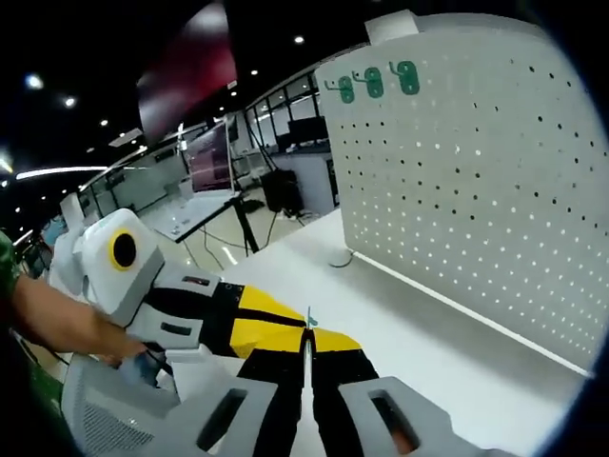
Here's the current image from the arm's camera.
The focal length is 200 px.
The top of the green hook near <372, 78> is 335 mm above the work surface.
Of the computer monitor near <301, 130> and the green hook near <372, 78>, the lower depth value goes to the green hook.
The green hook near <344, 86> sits 233 mm from the camera.
